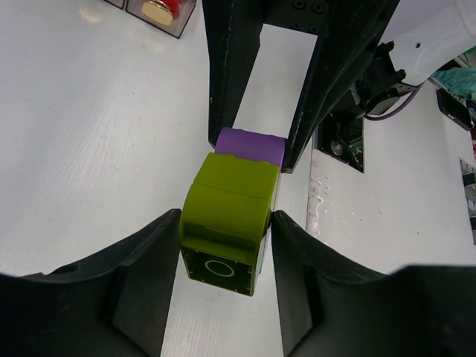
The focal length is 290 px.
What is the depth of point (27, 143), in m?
0.285
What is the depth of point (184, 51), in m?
0.415
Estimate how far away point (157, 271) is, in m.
0.101
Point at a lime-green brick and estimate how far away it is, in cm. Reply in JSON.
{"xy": [227, 207], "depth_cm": 10.8}
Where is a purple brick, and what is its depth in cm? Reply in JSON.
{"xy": [248, 145], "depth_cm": 13.1}
